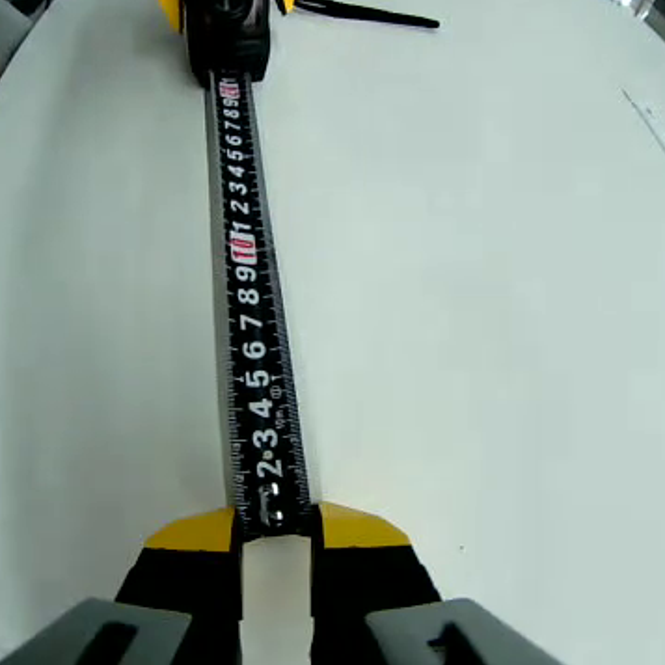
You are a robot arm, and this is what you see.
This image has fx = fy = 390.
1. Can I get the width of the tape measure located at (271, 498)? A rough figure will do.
The tape measure located at (271, 498) measures 2 cm across.
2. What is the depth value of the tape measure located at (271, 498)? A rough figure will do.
Measured from the camera, the tape measure located at (271, 498) is 11 cm away.
